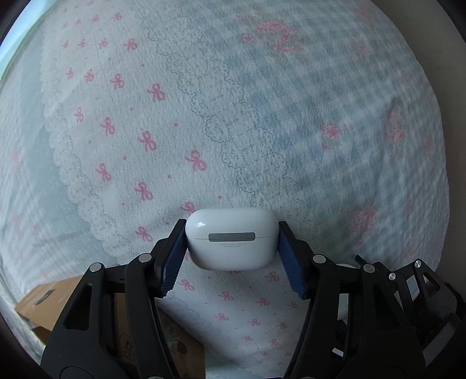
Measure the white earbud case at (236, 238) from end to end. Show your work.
Real size ~ 5.5 cm
Edge pixels: (187, 240), (278, 237)
Apparent size = sqrt((278 - 187)**2 + (240 - 237)**2) = 91 px
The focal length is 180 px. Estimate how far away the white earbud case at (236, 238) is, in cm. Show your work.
Depth = focal length * real size / apparent size = 180 * 5.5 / 91 = 10.9 cm
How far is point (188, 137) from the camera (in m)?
0.122
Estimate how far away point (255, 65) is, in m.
0.117
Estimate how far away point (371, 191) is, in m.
0.138
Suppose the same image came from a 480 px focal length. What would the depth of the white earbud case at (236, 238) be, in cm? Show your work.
Depth = focal length * real size / apparent size = 480 * 5.5 / 91 = 29.0 cm
